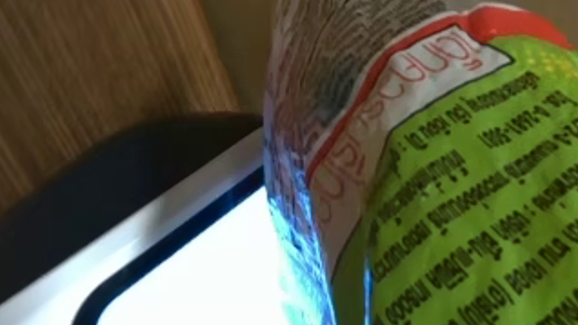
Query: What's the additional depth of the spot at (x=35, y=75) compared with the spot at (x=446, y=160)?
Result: 13.3 cm
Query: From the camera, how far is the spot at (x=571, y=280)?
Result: 5.9 cm
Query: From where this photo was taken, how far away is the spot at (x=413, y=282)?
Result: 6.6 cm
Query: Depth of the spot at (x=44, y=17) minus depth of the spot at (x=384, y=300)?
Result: 13.9 cm
